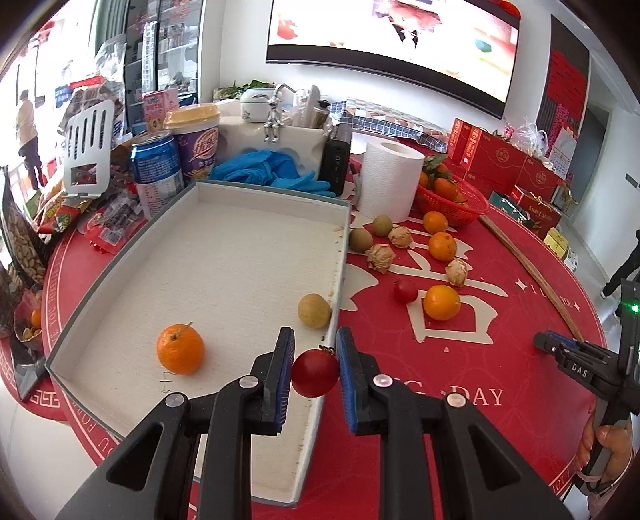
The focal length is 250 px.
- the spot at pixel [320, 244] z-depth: 11 inches
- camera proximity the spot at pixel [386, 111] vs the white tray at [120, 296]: the white tray at [120, 296]
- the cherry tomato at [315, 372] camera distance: 4 inches
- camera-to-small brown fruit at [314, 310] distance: 7 inches
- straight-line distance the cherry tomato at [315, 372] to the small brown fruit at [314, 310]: 3 inches
